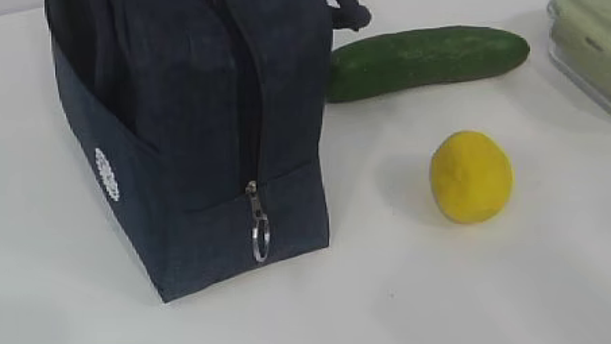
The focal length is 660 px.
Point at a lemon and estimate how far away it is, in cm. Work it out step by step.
Location: (471, 170)
Edge pixels: (457, 133), (485, 219)
Size in the image = √((485 - 457)² + (219 - 133)²) = 90 px
Physical size ≈ 6.1 cm
Distance from the camera = focal length · physical size / size in the image = 660 · 6.1 / 90 = 44.7 cm
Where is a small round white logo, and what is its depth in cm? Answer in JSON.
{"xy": [105, 173], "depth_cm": 39.3}
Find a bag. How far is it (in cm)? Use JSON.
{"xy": [192, 66], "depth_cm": 29.2}
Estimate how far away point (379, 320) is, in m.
0.400
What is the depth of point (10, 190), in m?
0.470
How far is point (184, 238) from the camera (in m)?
0.363
